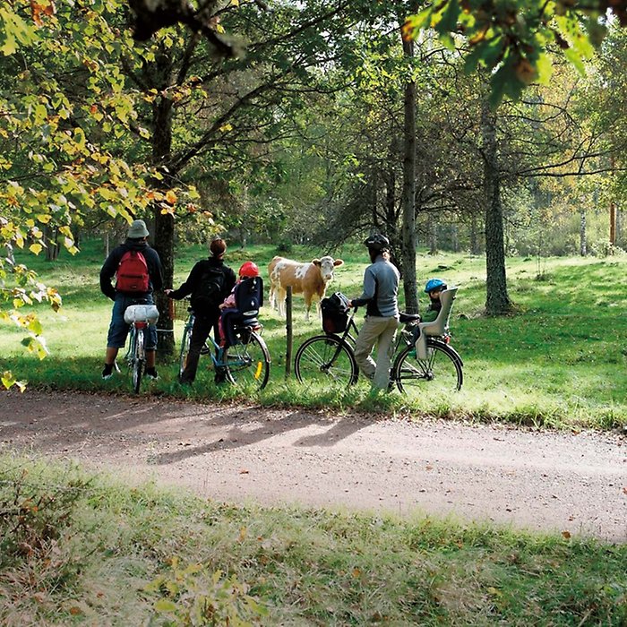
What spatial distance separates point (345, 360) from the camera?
33.3ft

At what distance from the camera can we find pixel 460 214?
23.7 m

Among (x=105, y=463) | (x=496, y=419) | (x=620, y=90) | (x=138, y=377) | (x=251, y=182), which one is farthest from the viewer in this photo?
(x=620, y=90)

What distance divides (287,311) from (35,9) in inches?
265

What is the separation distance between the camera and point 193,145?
12312 millimetres

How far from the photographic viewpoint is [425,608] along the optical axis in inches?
161

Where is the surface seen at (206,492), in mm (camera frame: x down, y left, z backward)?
(1562, 936, -6129)

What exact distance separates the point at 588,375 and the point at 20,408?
29.4 feet

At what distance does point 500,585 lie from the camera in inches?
169

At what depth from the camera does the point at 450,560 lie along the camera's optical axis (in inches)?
180

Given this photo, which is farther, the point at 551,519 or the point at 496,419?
the point at 496,419

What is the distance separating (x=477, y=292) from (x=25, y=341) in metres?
22.2

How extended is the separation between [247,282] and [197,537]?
5512mm

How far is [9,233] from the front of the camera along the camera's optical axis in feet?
16.1

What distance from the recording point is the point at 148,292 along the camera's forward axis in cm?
1048

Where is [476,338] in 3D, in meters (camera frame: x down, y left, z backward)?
(0.59, -3.91, -16.84)

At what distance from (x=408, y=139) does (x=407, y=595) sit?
1061cm

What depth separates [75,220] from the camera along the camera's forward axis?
5.75m

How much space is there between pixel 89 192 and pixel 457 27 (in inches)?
145

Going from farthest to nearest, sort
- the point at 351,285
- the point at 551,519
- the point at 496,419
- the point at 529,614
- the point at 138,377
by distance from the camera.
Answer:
the point at 351,285 > the point at 138,377 > the point at 496,419 > the point at 551,519 > the point at 529,614

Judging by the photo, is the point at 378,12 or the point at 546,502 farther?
the point at 378,12

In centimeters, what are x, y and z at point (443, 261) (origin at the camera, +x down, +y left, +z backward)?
(-285, -710, -3819)

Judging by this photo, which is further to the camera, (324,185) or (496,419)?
(324,185)
